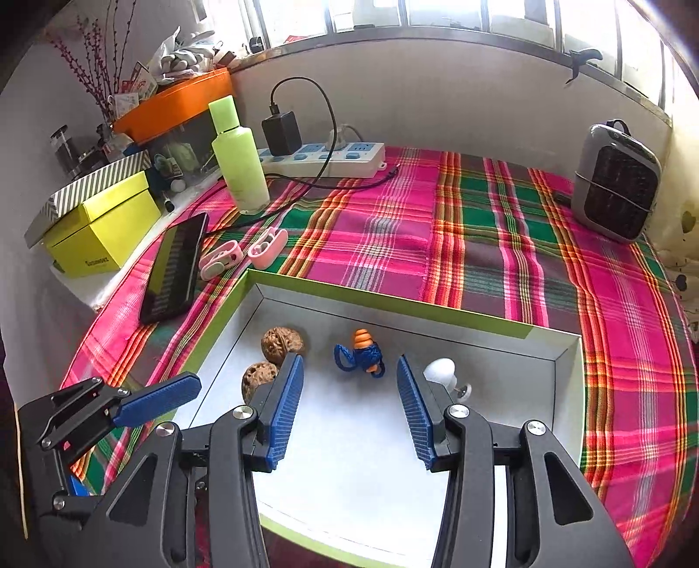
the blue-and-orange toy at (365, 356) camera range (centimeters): 16
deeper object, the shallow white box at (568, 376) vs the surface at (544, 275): surface at (544, 275)
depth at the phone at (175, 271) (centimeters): 26
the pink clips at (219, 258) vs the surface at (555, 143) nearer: pink clips at (219, 258)
